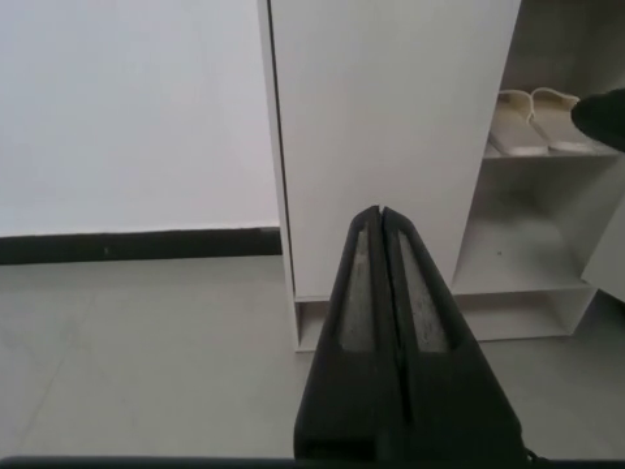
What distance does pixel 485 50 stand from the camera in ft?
1.287

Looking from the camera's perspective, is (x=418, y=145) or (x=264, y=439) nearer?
(x=418, y=145)

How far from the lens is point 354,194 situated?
48.7cm

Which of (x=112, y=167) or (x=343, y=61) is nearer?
(x=343, y=61)

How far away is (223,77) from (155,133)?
15.2 centimetres

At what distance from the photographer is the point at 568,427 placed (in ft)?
1.940

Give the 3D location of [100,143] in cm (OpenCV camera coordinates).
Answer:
(-34.6, -14.9, 72.8)

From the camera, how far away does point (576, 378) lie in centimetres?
64.8

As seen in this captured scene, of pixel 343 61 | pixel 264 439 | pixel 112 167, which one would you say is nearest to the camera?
pixel 343 61

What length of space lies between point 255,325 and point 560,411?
506 mm

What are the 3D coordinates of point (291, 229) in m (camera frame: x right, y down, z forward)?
(-0.025, -0.005, 0.513)

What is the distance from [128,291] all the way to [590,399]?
81.1 cm

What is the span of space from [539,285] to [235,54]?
0.573 m

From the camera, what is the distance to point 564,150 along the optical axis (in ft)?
1.700

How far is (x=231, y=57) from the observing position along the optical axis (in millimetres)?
644

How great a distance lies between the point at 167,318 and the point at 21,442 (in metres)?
0.254

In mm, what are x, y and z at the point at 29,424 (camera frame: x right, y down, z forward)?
(-405, 273, 638)

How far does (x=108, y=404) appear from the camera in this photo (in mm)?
651

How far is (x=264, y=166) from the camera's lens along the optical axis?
2.480 feet

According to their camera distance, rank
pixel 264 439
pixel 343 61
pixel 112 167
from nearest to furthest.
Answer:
pixel 343 61 < pixel 264 439 < pixel 112 167

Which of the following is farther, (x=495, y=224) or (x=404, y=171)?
(x=495, y=224)

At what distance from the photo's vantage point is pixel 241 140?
728mm

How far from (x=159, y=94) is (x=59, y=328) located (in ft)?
1.436
